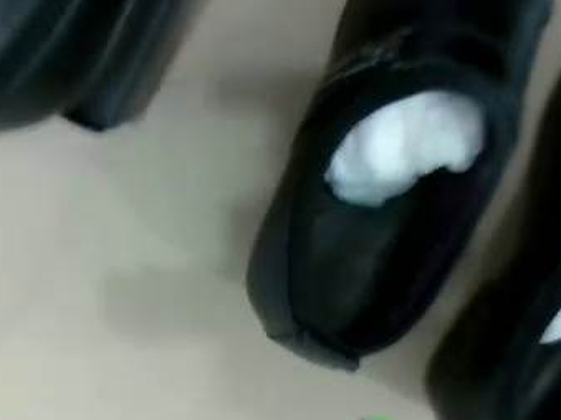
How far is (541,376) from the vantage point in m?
0.247

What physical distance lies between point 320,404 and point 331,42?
19.3cm

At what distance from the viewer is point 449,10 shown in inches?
9.30

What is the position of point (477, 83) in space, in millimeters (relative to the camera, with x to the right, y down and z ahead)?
(72, -46, 209)

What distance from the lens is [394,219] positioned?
267mm

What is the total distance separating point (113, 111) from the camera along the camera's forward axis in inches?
9.22

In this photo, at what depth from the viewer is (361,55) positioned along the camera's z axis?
0.776 feet

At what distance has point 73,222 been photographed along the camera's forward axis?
0.297 metres

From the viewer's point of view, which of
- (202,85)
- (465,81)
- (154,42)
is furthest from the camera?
(202,85)

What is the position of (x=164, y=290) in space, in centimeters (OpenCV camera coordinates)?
(-6.0, 4.1, 30.5)

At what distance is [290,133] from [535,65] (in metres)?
0.144

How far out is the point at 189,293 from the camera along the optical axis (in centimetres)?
30.7

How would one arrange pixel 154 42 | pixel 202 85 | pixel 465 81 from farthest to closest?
pixel 202 85
pixel 154 42
pixel 465 81

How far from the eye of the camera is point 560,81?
30.8cm

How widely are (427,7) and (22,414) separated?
0.976ft

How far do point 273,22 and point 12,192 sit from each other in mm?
162

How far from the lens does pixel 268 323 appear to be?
0.797 ft

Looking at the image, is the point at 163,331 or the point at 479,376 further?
the point at 163,331

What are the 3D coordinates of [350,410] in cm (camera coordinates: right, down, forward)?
(4.1, 11.1, 32.2)

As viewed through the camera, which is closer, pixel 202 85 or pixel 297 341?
pixel 297 341

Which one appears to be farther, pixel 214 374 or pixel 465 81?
pixel 214 374

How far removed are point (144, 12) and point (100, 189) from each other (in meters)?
0.111

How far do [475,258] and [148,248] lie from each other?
17.6 cm
